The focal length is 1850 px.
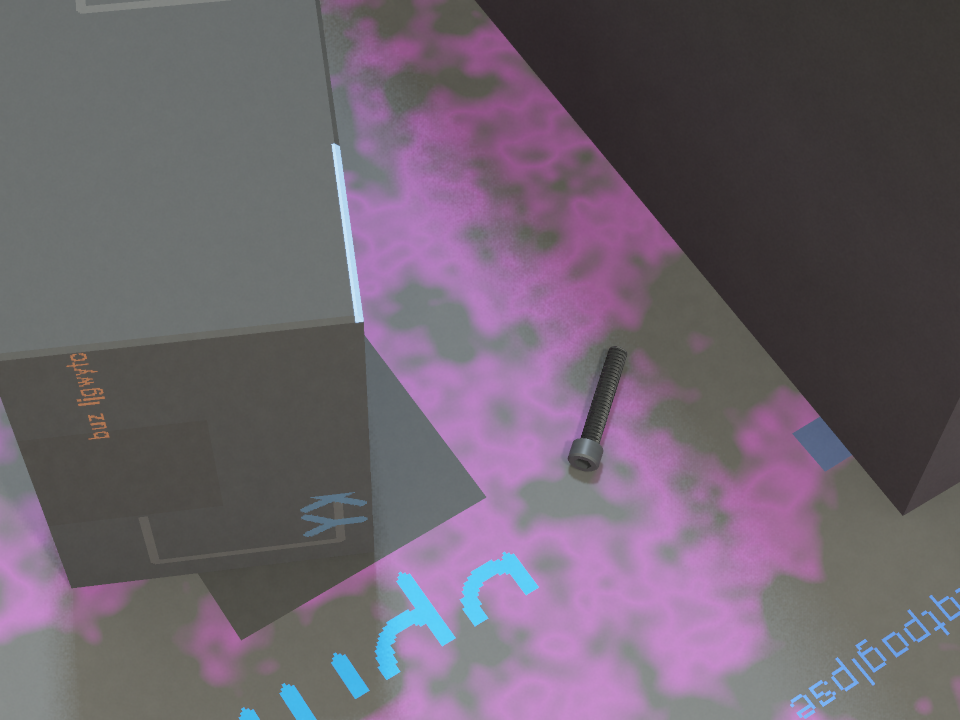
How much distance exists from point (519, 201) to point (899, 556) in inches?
4.26

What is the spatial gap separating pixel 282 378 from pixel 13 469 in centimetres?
8.8

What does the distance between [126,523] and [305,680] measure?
0.141 ft

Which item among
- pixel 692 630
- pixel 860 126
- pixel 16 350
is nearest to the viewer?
pixel 16 350

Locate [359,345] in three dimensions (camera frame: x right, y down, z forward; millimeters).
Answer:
(-18, -2, 284)

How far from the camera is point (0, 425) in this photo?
1.174 ft

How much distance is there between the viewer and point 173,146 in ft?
0.966

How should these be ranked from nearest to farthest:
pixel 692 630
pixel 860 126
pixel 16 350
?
pixel 16 350 < pixel 860 126 < pixel 692 630

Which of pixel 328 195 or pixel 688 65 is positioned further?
pixel 688 65

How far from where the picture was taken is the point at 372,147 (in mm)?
397

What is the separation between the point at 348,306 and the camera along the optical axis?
0.916 ft

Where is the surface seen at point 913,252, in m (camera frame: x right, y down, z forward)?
(0.072, -0.018, 0.308)

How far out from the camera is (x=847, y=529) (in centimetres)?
35.1

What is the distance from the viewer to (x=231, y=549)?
0.335m

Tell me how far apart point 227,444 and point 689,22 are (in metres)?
0.115

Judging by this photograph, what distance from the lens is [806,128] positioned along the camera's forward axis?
0.320 meters

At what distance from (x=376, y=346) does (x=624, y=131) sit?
69 mm

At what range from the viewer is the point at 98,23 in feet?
1.010

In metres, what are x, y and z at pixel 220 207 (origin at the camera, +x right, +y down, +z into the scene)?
(-0.040, -0.024, 0.288)

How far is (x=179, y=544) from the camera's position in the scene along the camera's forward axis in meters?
0.331

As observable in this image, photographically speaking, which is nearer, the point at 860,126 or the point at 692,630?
the point at 860,126

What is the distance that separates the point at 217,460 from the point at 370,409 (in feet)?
0.195
